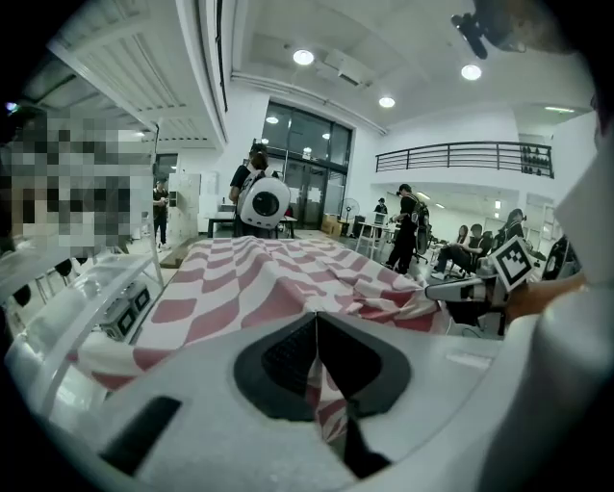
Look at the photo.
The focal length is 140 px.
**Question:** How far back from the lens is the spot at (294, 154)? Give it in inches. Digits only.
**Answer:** 174.4

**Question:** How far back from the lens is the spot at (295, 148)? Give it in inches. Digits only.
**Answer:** 174.3

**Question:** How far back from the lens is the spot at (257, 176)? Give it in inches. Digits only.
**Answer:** 42.1

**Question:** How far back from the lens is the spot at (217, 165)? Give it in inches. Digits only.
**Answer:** 136.6

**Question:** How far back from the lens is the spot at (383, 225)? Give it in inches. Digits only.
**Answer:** 109.7

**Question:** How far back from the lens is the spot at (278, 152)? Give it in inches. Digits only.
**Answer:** 166.3

